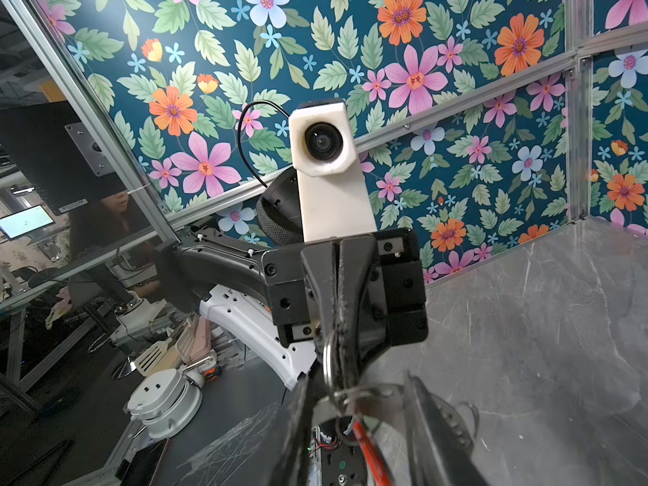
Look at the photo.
Quick sanity check: the point at (382, 283) more than 40 cm out from the camera?
no
The point at (382, 283) is how far from the point at (438, 149) in centimeters?
59.9
Which one's further back, the point at (595, 400) or the point at (486, 133)?
point at (486, 133)
The point at (604, 369) closer than the point at (438, 149)?
yes
Relative to the camera, is the point at (58, 94) farther off than the point at (216, 352)?
no
